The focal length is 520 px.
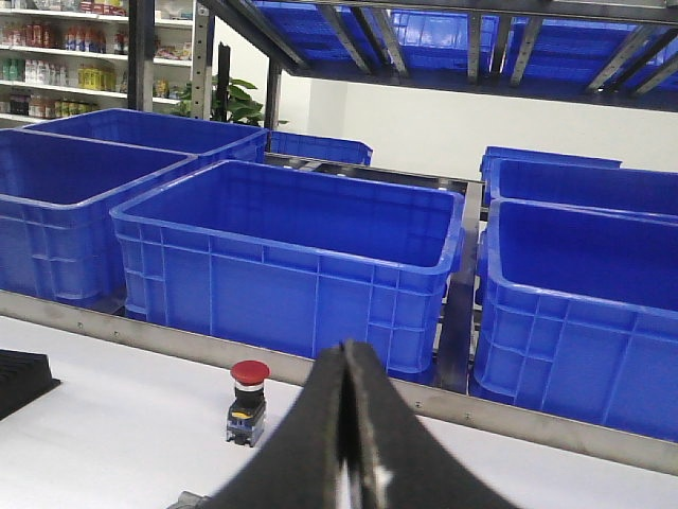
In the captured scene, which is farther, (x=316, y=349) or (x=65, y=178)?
(x=65, y=178)

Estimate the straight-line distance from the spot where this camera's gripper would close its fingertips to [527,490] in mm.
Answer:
475

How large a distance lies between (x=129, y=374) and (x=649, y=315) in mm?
571

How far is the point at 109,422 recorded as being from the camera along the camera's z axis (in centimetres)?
53.8

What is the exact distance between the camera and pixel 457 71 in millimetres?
2232

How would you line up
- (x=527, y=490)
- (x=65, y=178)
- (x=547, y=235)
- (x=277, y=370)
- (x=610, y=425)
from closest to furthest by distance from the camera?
(x=527, y=490), (x=610, y=425), (x=277, y=370), (x=547, y=235), (x=65, y=178)

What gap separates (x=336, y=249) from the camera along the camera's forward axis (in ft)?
3.00

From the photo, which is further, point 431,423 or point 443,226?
point 443,226

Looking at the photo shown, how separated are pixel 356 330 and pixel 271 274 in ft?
0.40

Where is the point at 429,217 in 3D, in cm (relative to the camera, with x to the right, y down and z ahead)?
(15.3, -4.0, 85.2)

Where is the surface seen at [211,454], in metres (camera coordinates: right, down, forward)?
(-0.120, 0.204, 0.507)

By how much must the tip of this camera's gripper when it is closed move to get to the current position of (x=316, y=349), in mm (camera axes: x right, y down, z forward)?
(-27, 99, 525)

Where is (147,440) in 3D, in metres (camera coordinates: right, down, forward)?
(-0.185, 0.194, 0.517)

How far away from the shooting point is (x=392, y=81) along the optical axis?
2375 mm

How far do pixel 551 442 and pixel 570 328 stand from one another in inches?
5.43

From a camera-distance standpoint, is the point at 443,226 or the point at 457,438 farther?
the point at 443,226

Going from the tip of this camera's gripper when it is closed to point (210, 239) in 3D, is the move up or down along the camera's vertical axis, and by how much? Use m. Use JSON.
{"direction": "up", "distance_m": 0.036}

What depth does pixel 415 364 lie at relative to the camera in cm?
61.2

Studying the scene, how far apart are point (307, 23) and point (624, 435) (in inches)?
63.62

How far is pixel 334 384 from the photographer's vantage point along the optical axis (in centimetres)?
9.4

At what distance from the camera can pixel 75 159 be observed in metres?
1.00

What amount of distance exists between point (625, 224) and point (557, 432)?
1.190ft

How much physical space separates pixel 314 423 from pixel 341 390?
0.038 ft

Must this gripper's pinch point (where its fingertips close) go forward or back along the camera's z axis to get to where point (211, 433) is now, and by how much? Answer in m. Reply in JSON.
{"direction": "forward", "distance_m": 0.421}

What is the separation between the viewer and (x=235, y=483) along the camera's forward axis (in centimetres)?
6.8

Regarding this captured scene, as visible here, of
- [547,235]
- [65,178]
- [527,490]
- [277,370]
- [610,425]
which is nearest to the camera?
[527,490]

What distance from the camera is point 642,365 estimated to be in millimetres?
533
